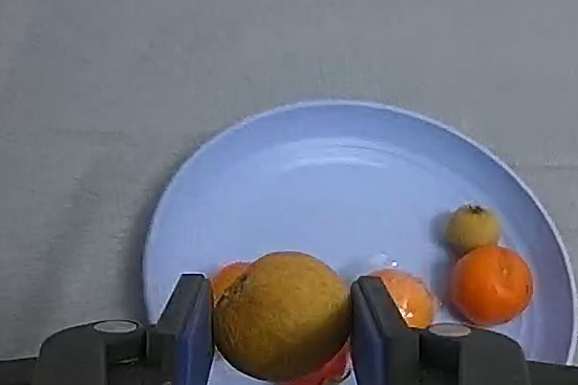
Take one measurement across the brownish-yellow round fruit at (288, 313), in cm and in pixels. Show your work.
Physical size ~ 2.4 cm
Edge pixels: (238, 369), (330, 268)
Size in pixels = sqrt((330 - 238)**2 + (369 - 268)**2) = 137 px
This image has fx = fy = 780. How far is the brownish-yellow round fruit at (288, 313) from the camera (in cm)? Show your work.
Distance from the camera = focal length * physical size / size in pixels = 780 * 2.4 / 137 = 13.7 cm
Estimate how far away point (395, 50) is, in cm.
46.3
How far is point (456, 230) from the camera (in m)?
0.361
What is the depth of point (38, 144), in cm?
38.3
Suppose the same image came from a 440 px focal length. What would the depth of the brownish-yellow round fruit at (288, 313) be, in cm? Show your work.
Distance from the camera = focal length * physical size / size in pixels = 440 * 2.4 / 137 = 7.7 cm
